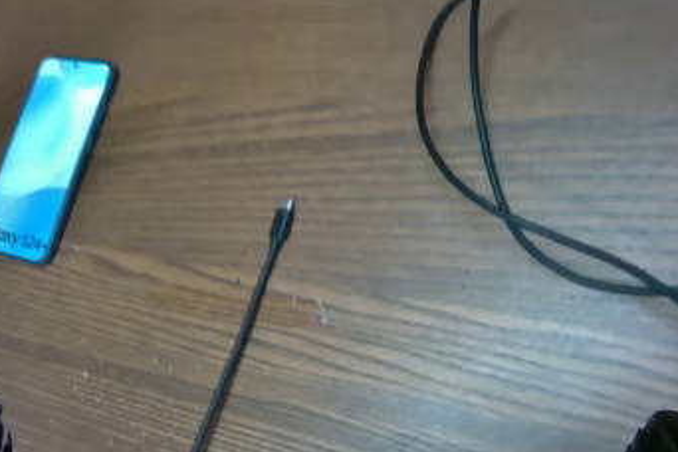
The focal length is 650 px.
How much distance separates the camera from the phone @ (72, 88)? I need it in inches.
Roughly 19.4 in
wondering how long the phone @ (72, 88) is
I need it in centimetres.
Roughly 15.8 cm
